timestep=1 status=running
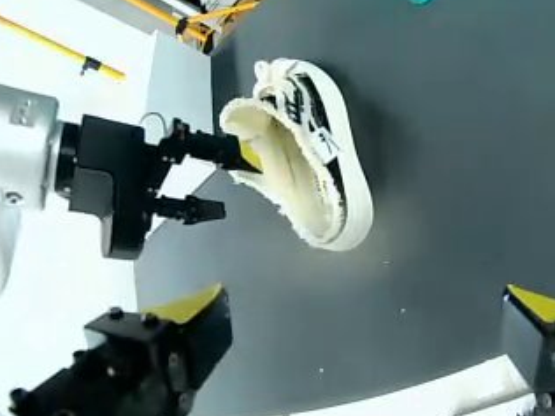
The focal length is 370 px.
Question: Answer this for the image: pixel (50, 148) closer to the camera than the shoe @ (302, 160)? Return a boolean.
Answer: True

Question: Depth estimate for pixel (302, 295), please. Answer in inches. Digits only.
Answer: 16.5

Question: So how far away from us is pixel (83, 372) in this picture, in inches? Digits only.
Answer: 2.8

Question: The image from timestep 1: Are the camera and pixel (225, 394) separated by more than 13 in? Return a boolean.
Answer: True

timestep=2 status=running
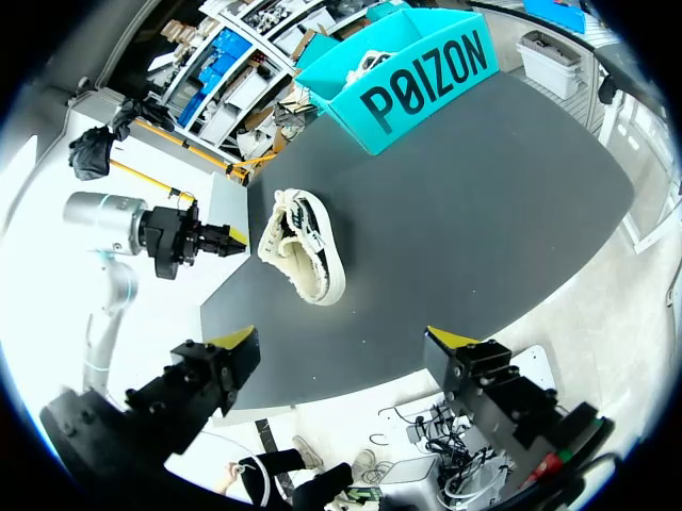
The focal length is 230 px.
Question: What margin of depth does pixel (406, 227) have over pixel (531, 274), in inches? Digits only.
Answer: 5.0

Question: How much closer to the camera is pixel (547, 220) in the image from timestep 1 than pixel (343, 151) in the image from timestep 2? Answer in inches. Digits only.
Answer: 9.5

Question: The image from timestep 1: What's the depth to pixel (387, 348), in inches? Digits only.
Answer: 12.9

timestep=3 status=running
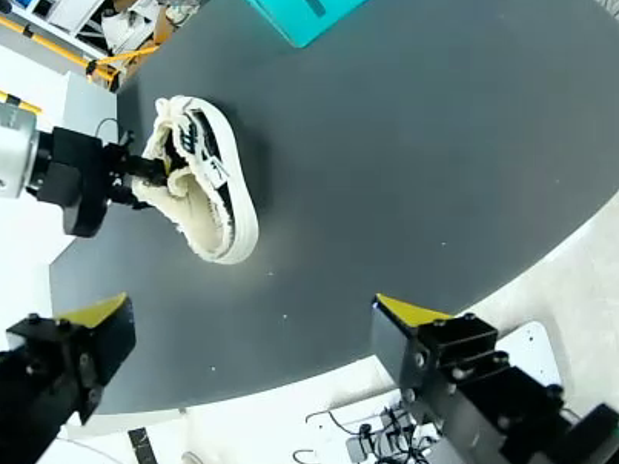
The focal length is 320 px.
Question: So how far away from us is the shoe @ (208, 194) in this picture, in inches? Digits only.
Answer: 13.6

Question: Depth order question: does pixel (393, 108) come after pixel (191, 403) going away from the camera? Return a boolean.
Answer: False

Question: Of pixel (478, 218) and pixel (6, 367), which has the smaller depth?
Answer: pixel (6, 367)

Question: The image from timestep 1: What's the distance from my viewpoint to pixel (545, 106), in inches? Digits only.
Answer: 9.7

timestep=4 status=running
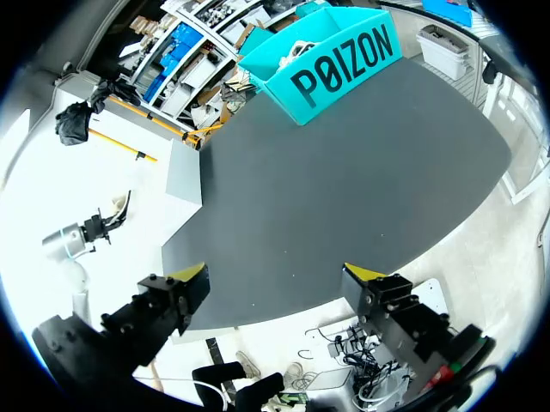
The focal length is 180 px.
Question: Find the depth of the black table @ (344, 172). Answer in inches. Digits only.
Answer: 12.8

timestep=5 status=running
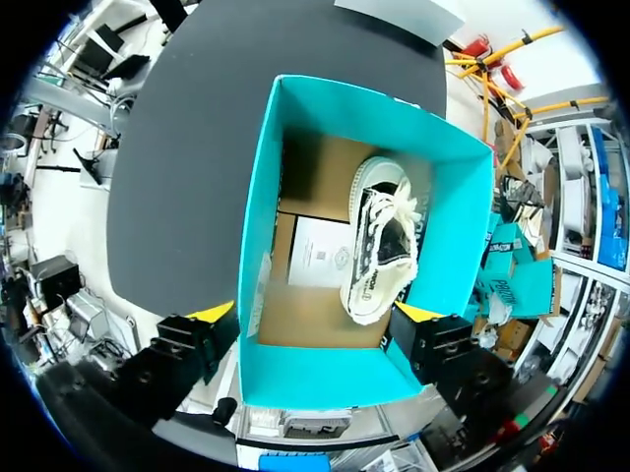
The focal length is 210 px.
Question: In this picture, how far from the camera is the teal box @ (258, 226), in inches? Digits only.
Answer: 8.0

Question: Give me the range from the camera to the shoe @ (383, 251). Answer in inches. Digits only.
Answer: 10.0

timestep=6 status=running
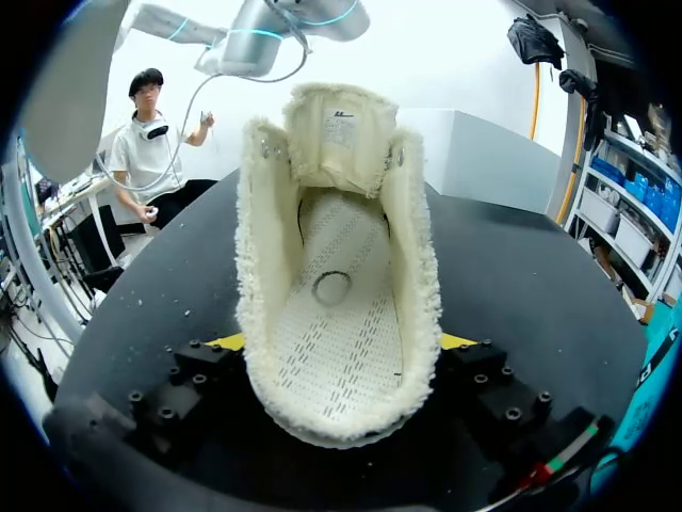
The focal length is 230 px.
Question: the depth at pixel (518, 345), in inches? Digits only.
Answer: 4.2

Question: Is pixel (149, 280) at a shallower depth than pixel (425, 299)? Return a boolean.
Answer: False

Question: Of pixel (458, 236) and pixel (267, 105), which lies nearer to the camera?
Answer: pixel (458, 236)

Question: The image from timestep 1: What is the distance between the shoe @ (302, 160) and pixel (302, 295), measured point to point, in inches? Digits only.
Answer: 6.1

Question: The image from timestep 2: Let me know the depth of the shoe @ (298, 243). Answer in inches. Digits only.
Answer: 14.9

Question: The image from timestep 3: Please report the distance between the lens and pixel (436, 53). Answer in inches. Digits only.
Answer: 12.2

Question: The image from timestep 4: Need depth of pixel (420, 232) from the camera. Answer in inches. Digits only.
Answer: 8.6

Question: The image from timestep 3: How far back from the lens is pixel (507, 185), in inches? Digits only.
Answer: 10.5

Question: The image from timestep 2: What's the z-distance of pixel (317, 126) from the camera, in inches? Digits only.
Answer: 22.7

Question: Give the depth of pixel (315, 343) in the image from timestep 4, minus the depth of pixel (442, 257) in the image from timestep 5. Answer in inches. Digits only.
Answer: 20.3

